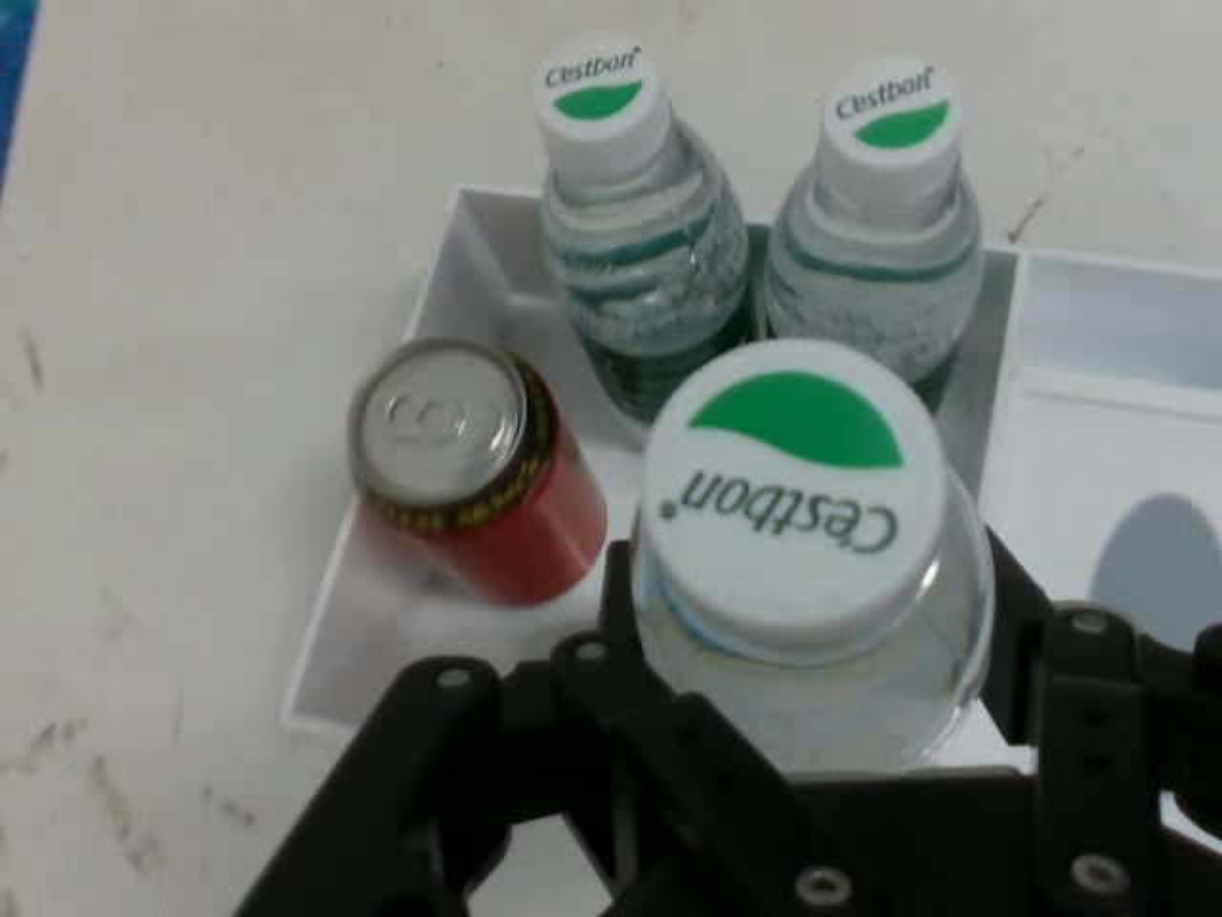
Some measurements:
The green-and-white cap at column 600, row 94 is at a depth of 0.275 m.
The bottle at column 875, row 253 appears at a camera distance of 0.301 m.
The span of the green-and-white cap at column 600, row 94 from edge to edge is 0.030 m.
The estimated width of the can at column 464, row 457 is 0.059 m.
